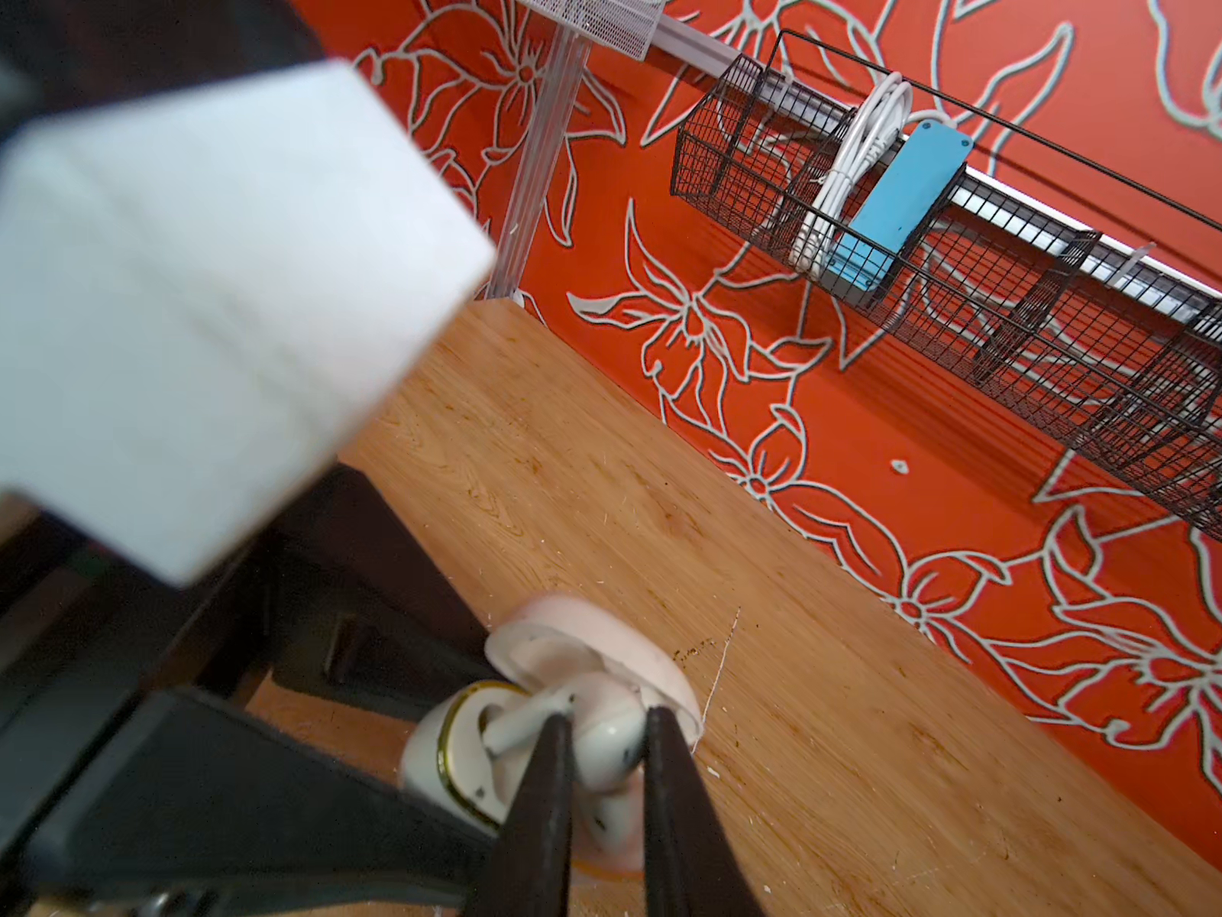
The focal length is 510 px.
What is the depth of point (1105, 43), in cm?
42.8
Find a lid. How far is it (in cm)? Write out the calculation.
Position in the image: (562, 638)
Edges: (499, 626), (692, 690)
Size in the image = sqrt((692 - 499)^2 + (690 - 626)^2) = 203 px
Actual size: about 4.5 cm
Depth = focal length * actual size / size in the image = 510 * 4.5 / 203 = 11.3 cm
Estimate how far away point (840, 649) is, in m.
0.544
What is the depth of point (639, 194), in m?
0.715
